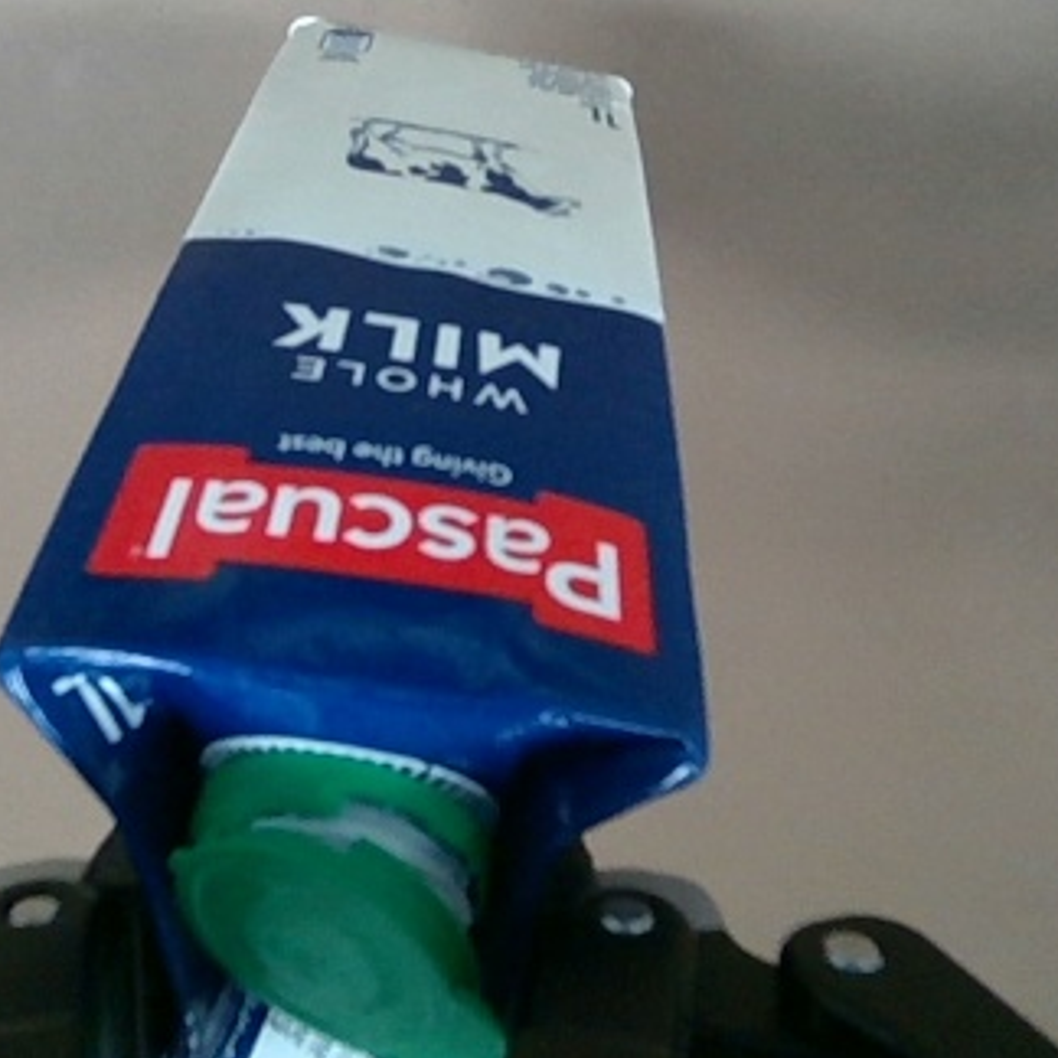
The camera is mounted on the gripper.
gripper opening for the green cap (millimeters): 27
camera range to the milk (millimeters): 124
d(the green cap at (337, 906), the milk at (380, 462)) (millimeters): 41
